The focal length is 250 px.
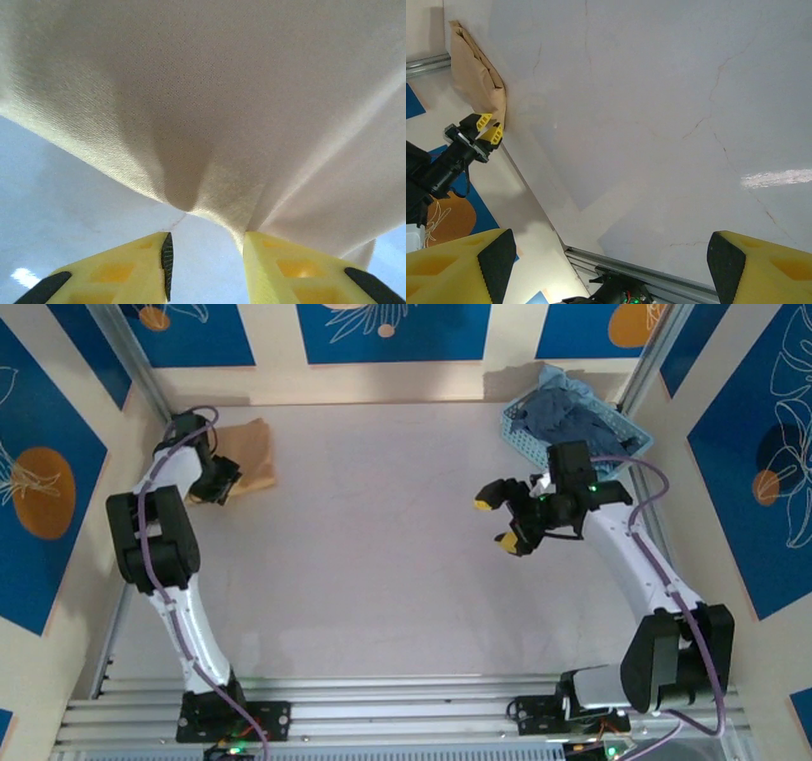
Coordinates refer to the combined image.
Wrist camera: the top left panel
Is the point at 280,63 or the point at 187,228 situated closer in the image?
the point at 280,63

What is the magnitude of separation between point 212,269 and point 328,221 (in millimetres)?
65

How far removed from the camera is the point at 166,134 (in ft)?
0.284

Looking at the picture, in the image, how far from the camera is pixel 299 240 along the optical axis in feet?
0.376

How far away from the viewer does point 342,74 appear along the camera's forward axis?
0.292ft

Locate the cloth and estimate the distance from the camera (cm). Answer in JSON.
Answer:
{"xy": [222, 95], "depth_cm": 8.6}

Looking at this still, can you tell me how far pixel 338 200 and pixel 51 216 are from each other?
4.92 inches

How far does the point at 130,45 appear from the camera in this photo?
76mm

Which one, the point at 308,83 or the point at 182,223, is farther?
the point at 182,223

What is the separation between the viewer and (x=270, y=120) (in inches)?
3.57

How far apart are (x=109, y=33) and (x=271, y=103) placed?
0.058 m

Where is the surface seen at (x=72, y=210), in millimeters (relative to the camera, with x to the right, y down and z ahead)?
(-55, 24, 104)

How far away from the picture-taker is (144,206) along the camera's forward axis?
114 mm

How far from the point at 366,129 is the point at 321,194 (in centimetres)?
3.4

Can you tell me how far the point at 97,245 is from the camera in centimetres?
11.1

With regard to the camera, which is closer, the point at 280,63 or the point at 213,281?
the point at 280,63

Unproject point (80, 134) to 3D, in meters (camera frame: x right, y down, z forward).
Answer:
(-0.040, -0.006, 0.081)

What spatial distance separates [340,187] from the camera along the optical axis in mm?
113
